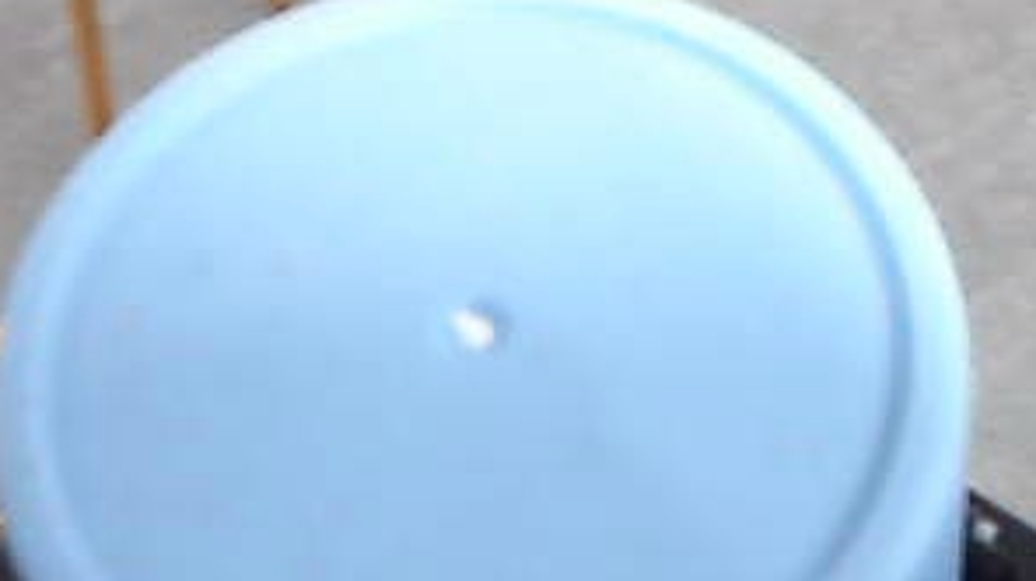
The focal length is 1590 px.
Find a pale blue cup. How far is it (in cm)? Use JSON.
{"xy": [481, 404], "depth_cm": 8.8}
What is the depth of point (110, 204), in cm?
9.7
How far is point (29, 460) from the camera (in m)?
0.088
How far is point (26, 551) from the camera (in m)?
0.086
